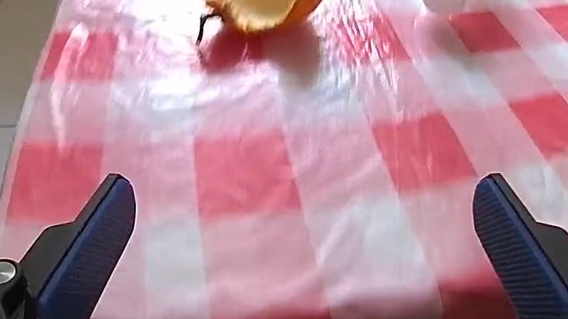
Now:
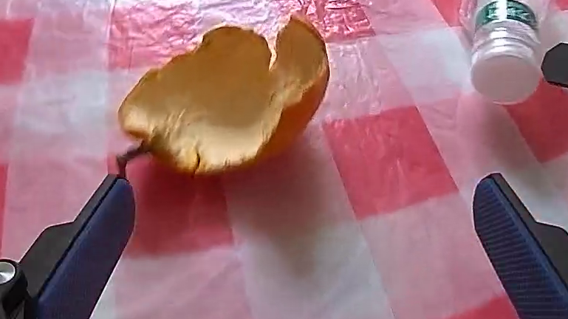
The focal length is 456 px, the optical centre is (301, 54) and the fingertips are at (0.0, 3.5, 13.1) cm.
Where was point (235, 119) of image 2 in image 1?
[272, 11]
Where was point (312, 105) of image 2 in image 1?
out of view
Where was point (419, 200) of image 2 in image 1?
[385, 60]
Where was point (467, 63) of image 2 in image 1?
out of view
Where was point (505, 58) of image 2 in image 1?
out of view
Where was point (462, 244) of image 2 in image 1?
[412, 90]
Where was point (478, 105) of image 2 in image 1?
[429, 20]
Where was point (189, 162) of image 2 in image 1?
[243, 25]
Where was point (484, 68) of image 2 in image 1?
out of view
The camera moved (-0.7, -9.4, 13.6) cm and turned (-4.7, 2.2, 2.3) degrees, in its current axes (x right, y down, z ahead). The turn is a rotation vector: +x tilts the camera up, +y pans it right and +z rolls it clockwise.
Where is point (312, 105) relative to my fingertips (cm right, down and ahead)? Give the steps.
Match in image 1: out of view, so can't triangulate
Depth ≈ 18.9 cm
Right of the camera = (x - centre x) * depth / focal length = (312 - 301) * 18.9 / 456 = 0.5 cm
Down from the camera = (y - centre y) * depth / focal length = (105 - 54) * 18.9 / 456 = 2.1 cm
From the fingertips = (right, down, depth) - fingertips = (0.5, 2.1, 18.9) - (0.0, 3.5, 13.1) = (0.5, -1.4, 5.8) cm
Would the fingertips close on that exact spot? no
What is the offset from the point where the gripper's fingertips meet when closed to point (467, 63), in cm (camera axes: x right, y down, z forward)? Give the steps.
Match in image 1: out of view, so can't triangulate
Depth ≈ 27.1 cm
Right of the camera ≈ 10.3 cm
Down from the camera ≈ 0.5 cm
From the fingertips = (right, down, depth) - fingertips = (10.3, 0.5, 27.1) - (0.0, 3.5, 13.1) = (10.3, -3.0, 14.0) cm
Would the fingertips close on that exact spot? no
